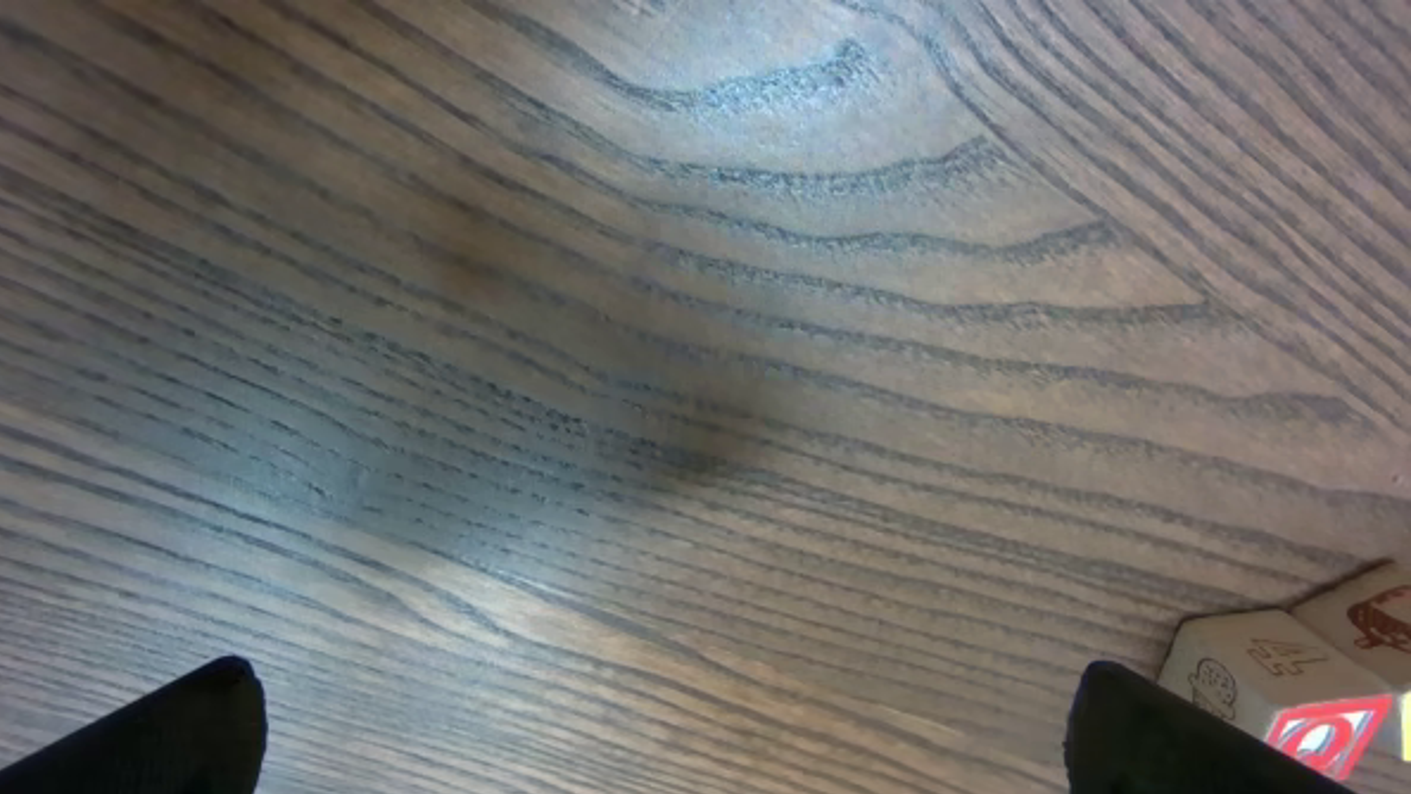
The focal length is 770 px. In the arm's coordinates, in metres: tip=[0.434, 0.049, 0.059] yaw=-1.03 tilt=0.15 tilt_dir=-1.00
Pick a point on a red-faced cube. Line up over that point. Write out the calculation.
Red-faced cube: pixel (1260, 673)
Going straight down, the gripper lands at: (600, 454)
Gap right in the image ~ 0.156 m
Gap up in the image ~ -0.060 m
Image right, in the arm's axes = (cos(yaw), sin(yaw)) = (cos(-1.03), sin(-1.03)) = (0.515, -0.857)
Image up, in the arm's axes = (-sin(yaw), cos(yaw)) = (0.857, 0.515)
Move = gap right * image right + gap up * image up = 0.156 * (0.515, -0.857) + (-0.060) * (0.857, 0.515) = (0.029, -0.165) m
New position = tip + move = (0.434, 0.049) + (0.029, -0.165) = (0.463, -0.116) m
Distance to move = sqrt(0.029**2 + (-0.165)**2) = 0.168 m
Lined up already (within 0.02 m)? 0.168 >= 0.02, so no
